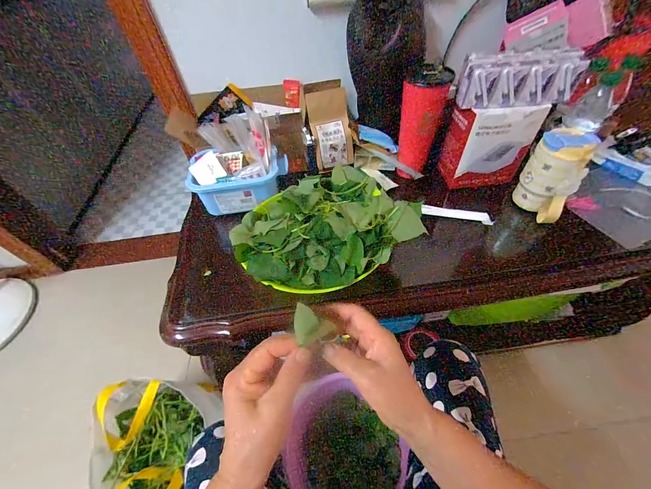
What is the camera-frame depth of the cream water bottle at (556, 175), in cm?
55.1
